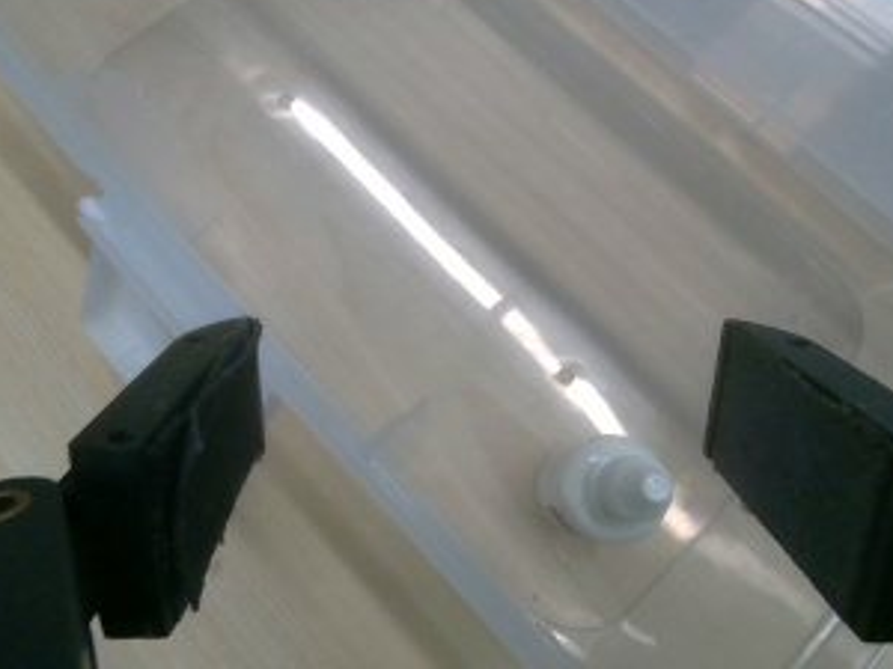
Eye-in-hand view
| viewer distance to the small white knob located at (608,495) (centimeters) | 16.9 |
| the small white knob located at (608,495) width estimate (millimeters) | 28 |
